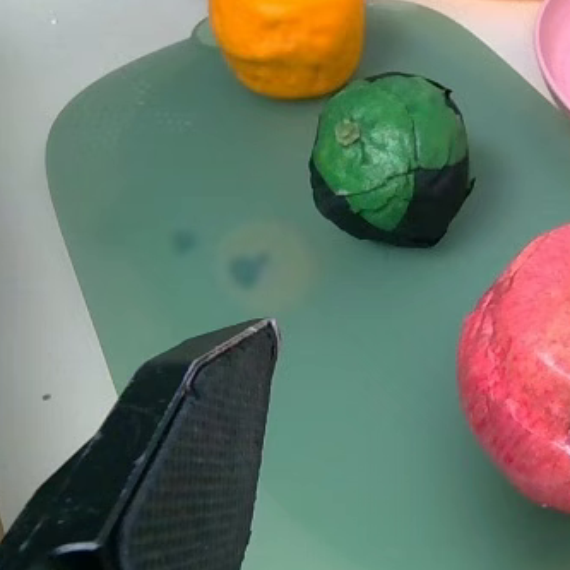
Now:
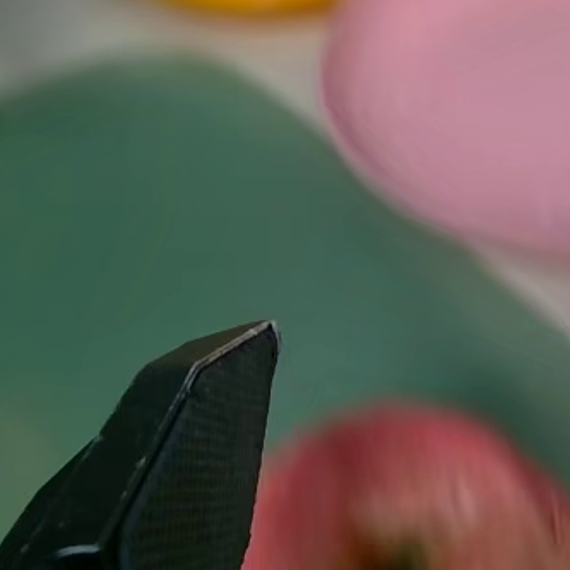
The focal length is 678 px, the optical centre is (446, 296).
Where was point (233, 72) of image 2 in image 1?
[461, 22]
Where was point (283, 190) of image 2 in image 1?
[496, 111]
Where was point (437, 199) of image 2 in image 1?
out of view
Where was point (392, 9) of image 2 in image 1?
out of view
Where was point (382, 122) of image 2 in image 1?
out of view
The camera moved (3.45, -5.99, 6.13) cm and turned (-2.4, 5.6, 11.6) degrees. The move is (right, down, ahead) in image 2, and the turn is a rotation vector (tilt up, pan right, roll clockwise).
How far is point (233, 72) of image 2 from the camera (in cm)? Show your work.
Match in image 1: (461, 22)
Lens distortion: small
Without the rotation = (461, 22) rotated by (2.4, -5.6, -11.6) degrees = (335, -4)
Parallax in x = 335 - 233 = 102 px
Pixels from centre = 335 - 446 = -111 px
Depth = (focal length * move right - pixels from centre * move ahead) / parallax = (678 * 3.45 - (-111) * 6.13) / 102 = (2339.1 - (-680.43)) / 102 = 3019.53 / 102 = 29.6 cm
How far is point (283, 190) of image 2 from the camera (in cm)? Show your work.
Match in image 1: (496, 111)
Lens distortion: small
Without the rotation = (496, 111) rotated by (2.4, -5.6, -11.6) degrees = (389, 81)
Parallax in y = 81 - 190 = -109 px
Pixels from centre = 81 - 296 = -215 px
Depth = (focal length * move down - pixels from centre * move ahead) / parallax = (678 * (-5.99) - (-215) * 6.13) / (-109) = (-4061.22 - (-1317.95)) / (-109) = -2743.27 / (-109) = 25.2 cm
